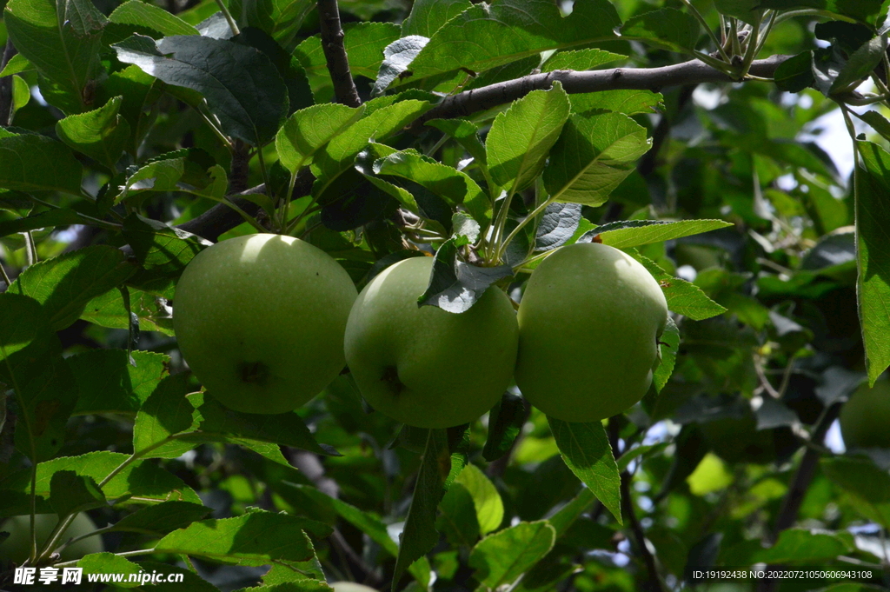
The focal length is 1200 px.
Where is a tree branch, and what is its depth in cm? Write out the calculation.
Location: (468, 103)
Endpoints: (178, 227), (783, 58)
Size in the image = sqrt((783 - 178)^2 + (227 - 58)^2) = 628 px
True size ≈ 27.1 cm
Depth = focal length * true size / size in the image = 1200 * 27.1 / 628 = 51.8 cm
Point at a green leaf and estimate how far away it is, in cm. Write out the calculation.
Location: (248, 539)
Endpoints: (155, 546), (331, 531)
Size in the image = sqrt((331 - 155)^2 + (546 - 531)^2) = 177 px
True size ≈ 8.0 cm
Depth = focal length * true size / size in the image = 1200 * 8.0 / 177 = 54.2 cm
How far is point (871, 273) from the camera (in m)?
0.527
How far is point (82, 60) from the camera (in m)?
0.504
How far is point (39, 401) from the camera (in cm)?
51.8
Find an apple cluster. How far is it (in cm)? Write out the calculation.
Location: (415, 348)
Endpoints: (174, 323), (658, 344)
Size in the image = sqrt((658 - 174)^2 + (344 - 323)^2) = 484 px
True size ≈ 17.9 cm
Depth = focal length * true size / size in the image = 1200 * 17.9 / 484 = 44.4 cm
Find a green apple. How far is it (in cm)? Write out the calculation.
Location: (262, 322)
Endpoints: (261, 234), (266, 412)
Size in the image = sqrt((266 - 261)^2 + (412 - 234)^2) = 178 px
True size ≈ 6.7 cm
Depth = focal length * true size / size in the image = 1200 * 6.7 / 178 = 45.2 cm
